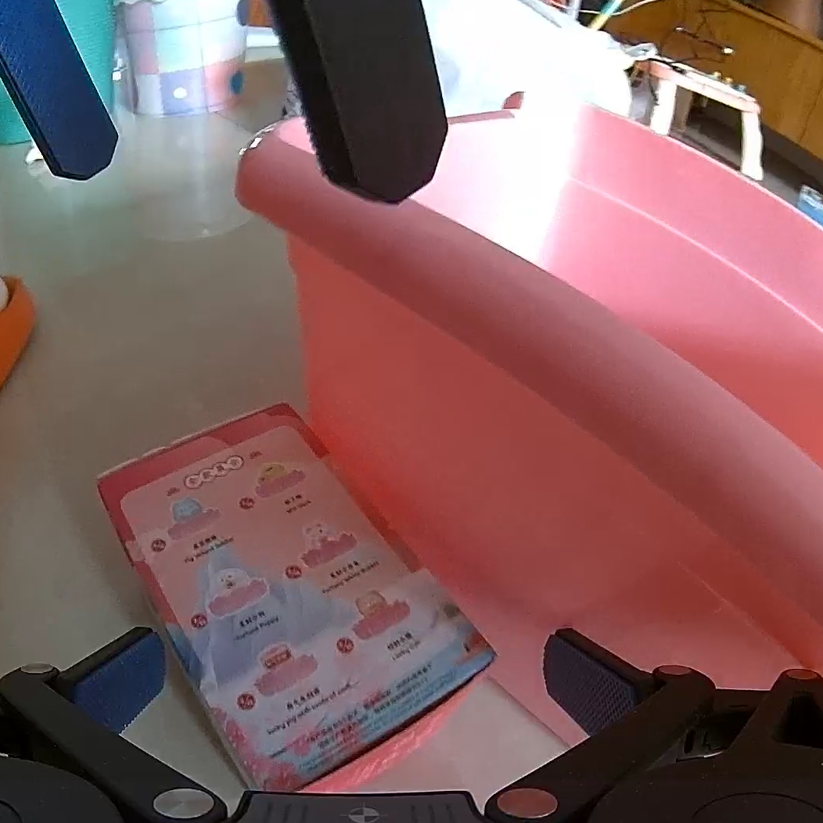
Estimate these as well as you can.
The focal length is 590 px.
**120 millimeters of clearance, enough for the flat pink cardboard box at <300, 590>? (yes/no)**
Yes

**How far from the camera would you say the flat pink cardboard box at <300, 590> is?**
Roughly 14.5 centimeters

